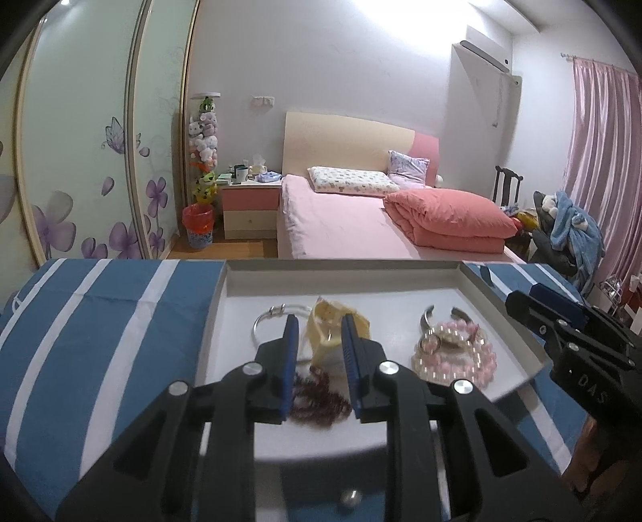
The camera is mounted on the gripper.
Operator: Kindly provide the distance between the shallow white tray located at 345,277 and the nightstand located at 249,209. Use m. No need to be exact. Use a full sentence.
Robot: The distance from the shallow white tray located at 345,277 to the nightstand located at 249,209 is 1.6 m.
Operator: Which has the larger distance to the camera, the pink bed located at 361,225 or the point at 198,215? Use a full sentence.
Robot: In terms of distance to the camera, between the pink bed located at 361,225 and the point at 198,215 the larger belongs to the point at 198,215.
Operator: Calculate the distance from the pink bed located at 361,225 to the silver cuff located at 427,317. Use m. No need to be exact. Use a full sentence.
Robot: The pink bed located at 361,225 and the silver cuff located at 427,317 sit about 1.0 m from each other.
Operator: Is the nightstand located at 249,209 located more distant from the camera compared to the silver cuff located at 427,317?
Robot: Yes.
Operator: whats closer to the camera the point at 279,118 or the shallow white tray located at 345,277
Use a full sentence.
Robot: Comparing the point at 279,118 and the shallow white tray located at 345,277, the smaller distance from the camera belongs to the shallow white tray located at 345,277.
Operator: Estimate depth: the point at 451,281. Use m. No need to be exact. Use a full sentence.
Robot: From the lens, the point at 451,281 is about 0.3 m away.
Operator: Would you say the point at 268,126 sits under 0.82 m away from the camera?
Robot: No.
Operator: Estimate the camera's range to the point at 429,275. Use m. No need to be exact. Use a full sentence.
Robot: The point at 429,275 has a depth from the camera of 0.3 m.
